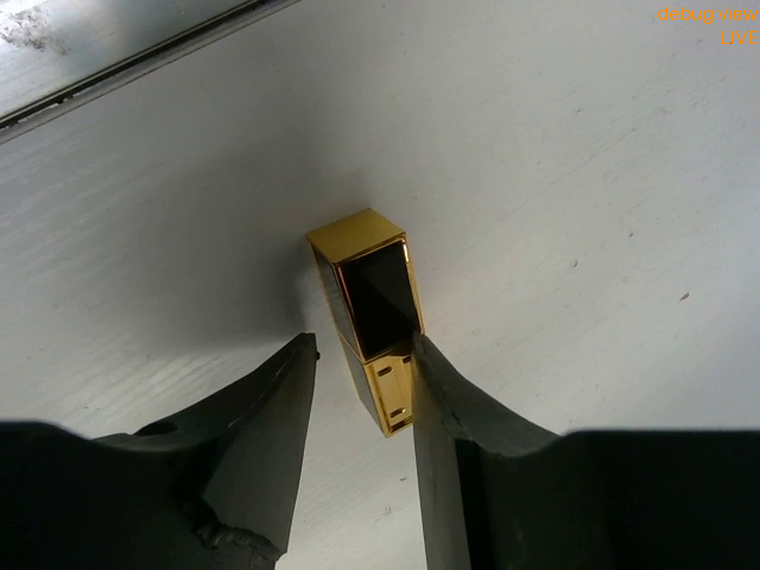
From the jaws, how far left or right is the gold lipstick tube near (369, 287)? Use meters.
0.003 m right
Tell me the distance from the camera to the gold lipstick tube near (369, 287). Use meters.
0.131 m
